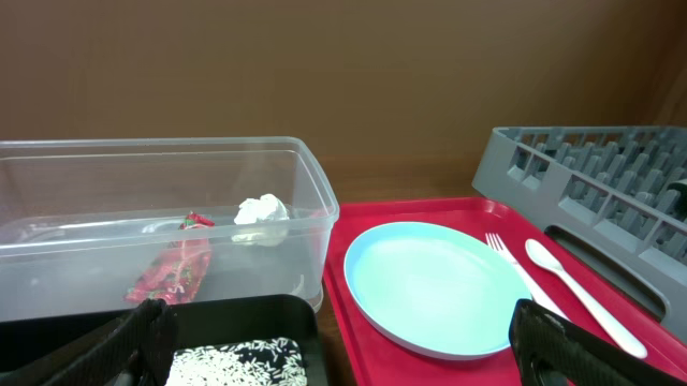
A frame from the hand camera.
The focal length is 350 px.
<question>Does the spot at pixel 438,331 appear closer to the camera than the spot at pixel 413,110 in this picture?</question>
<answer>yes</answer>
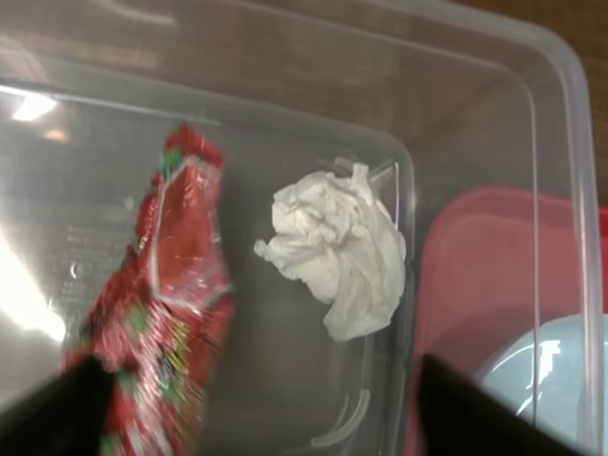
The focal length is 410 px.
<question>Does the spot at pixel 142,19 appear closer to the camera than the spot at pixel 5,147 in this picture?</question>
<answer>yes</answer>
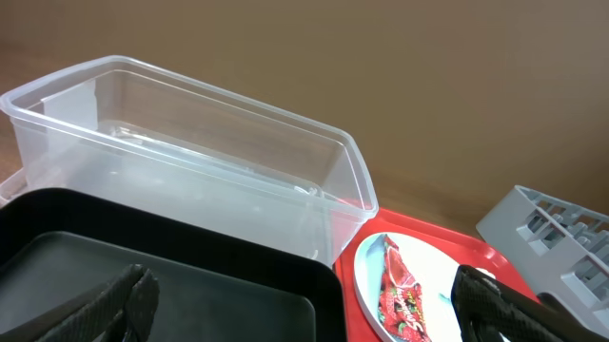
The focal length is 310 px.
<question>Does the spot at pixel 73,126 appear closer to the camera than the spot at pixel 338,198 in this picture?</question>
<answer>yes</answer>
